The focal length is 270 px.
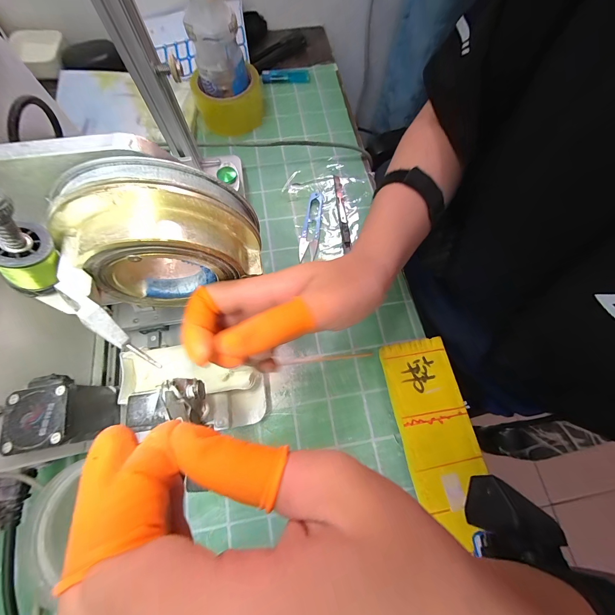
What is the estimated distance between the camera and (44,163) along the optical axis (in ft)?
0.45

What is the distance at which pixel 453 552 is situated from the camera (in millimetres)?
97

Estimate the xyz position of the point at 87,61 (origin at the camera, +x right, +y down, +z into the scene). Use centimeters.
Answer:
(-36.3, -40.5, 44.8)

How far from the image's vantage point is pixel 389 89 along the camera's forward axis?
0.57 meters

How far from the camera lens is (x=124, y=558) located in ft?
0.25

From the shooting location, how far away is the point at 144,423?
0.563 ft

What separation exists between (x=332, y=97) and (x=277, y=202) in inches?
8.95

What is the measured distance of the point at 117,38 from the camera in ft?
0.72

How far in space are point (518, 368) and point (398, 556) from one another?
25.7 centimetres

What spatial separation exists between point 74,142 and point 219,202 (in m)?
0.07

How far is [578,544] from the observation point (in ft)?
1.22

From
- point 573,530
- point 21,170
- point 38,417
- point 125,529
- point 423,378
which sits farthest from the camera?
point 573,530

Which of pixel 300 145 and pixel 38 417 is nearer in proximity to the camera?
pixel 38 417

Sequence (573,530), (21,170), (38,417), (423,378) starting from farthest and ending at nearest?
(573,530) → (423,378) → (38,417) → (21,170)

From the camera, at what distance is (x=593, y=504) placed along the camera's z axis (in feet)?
1.31

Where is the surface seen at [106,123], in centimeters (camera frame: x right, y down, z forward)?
(-30.2, -27.7, 41.0)

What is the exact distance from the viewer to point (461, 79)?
238 mm

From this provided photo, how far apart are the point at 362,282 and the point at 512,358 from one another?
0.684 feet

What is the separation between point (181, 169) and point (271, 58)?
468 mm

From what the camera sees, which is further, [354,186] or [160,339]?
[354,186]

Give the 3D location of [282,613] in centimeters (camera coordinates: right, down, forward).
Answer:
(-0.6, 7.6, 6.7)

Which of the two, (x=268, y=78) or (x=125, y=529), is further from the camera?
(x=268, y=78)

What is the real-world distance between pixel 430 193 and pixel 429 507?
0.946ft
